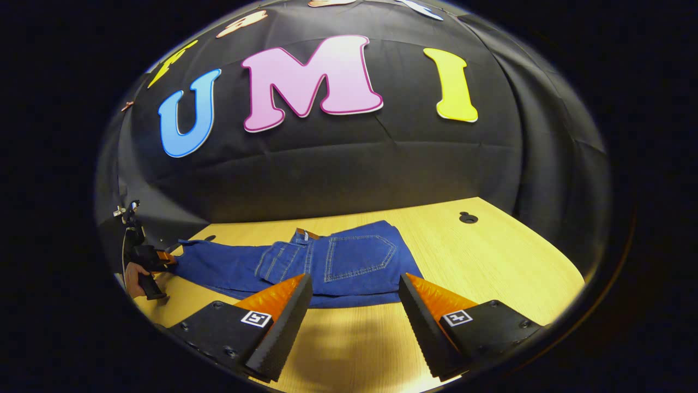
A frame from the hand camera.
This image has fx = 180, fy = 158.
Input: Estimate how far from the lens the wooden table near (491, 256) is.
(a) 168 mm
(b) 115 mm
(c) 245 mm
Output: c
Input: Report the depth value at the back pocket near (359, 256).
(a) 285 mm
(b) 618 mm
Output: a
Input: Give an estimate of the distance between the back pocket near (359, 256) and the wooden table near (491, 256).
(a) 556 mm
(b) 270 mm
Output: b
Input: Please compute the straight-line distance between the point at (216, 143) and the point at (468, 194).
(a) 1971 mm
(b) 1270 mm
(c) 3059 mm
(d) 818 mm
Output: d
